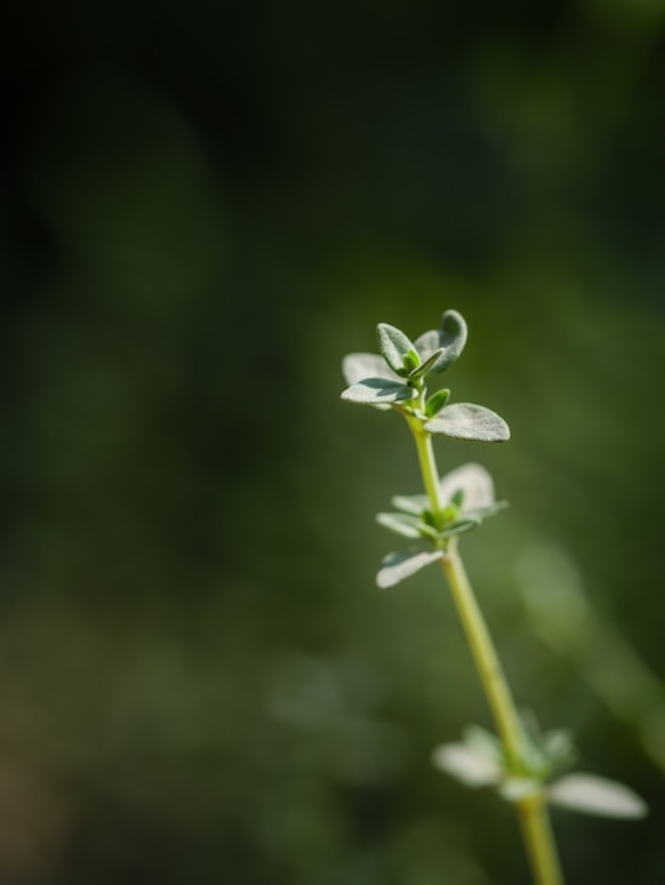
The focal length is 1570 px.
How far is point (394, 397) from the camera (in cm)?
8.6
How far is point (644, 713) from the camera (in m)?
0.137
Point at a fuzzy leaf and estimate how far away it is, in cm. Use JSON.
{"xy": [597, 796], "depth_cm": 10.6}
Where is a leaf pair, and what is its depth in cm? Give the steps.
Pixel: (510, 786)
Endpoints: (436, 749), (645, 806)
Apparent size = sqrt((645 - 436)**2 + (806 - 749)**2) = 217 px
Actual size ~ 1.5 cm
Depth = focal length * actual size / apparent size = 1570 * 1.5 / 217 = 10.9 cm
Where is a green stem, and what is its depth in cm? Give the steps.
Pixel: (484, 660)
Endpoints: (450, 542), (521, 774)
Apparent size = sqrt((521 - 450)**2 + (774 - 542)**2) = 243 px
Actual size ~ 1.5 cm
Depth = focal length * actual size / apparent size = 1570 * 1.5 / 243 = 9.7 cm
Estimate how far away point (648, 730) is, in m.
0.136
